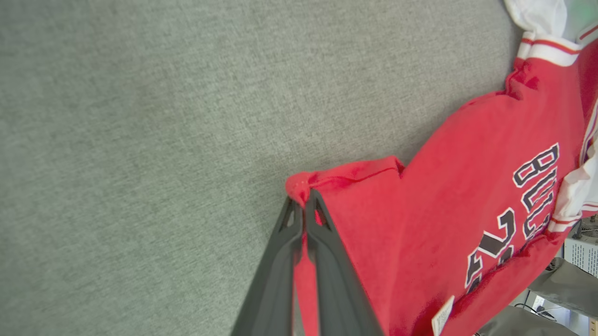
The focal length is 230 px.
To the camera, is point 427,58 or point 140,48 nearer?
point 140,48

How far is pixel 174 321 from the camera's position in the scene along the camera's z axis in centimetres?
10.4

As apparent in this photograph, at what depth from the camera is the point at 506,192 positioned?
0.568ft

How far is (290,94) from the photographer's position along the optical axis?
0.364ft

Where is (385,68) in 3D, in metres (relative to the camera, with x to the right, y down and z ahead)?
(0.049, -0.052, 0.127)

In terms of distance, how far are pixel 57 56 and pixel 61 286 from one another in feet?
0.31

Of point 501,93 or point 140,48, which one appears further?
point 501,93

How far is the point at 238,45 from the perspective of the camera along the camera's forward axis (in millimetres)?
104

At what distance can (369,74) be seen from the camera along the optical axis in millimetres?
124

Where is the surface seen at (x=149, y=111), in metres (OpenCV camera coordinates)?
(-0.062, -0.021, 0.095)

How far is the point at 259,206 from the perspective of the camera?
11.0 cm

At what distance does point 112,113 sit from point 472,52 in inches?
8.22

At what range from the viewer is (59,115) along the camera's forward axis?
86mm

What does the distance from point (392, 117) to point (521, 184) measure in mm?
148

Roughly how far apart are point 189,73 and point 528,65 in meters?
0.23

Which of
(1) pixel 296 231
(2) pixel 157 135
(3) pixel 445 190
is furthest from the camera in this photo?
(3) pixel 445 190

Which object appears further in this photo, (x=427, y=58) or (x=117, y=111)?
(x=427, y=58)

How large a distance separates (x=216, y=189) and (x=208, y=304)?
56 millimetres

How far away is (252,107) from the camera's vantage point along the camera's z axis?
10.6 centimetres

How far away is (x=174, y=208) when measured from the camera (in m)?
0.10

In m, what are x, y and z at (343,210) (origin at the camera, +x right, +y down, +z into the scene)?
(0.021, 0.024, 0.108)

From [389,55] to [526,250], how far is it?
0.23m

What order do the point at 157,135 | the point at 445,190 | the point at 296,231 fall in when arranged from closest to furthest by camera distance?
the point at 296,231
the point at 157,135
the point at 445,190
